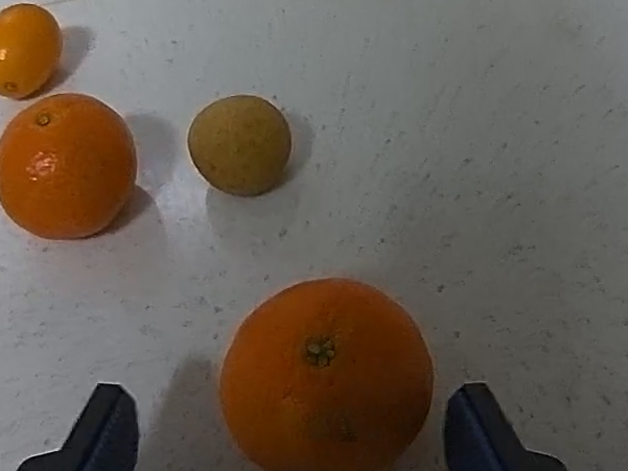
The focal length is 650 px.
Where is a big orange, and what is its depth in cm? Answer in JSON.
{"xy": [326, 379], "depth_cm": 11.0}
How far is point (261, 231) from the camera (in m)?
0.172
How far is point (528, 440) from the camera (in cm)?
13.0
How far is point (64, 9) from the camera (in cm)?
25.4
